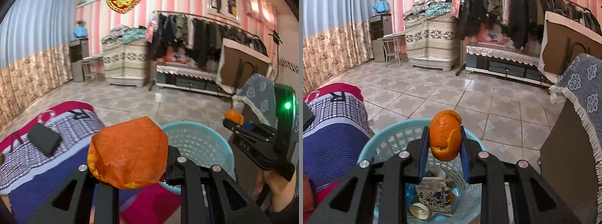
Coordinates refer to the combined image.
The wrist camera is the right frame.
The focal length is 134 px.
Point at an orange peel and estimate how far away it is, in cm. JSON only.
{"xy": [445, 135], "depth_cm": 9.4}
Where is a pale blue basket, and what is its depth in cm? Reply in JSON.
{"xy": [390, 137], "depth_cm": 28.2}
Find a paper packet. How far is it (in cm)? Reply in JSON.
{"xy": [435, 195], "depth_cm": 27.7}
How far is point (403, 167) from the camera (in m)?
0.068
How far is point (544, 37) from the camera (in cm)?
101.8
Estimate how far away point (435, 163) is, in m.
0.367
